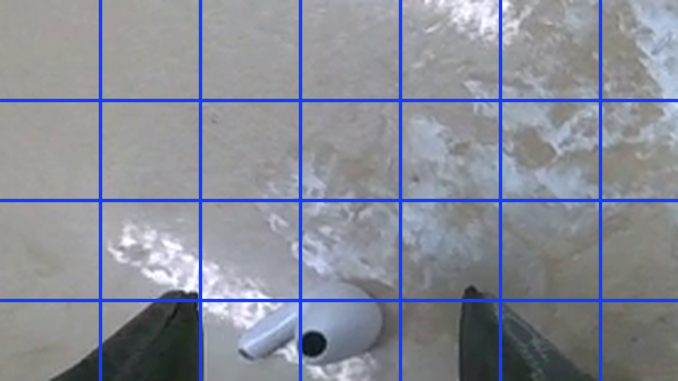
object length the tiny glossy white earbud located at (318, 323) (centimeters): 2.7
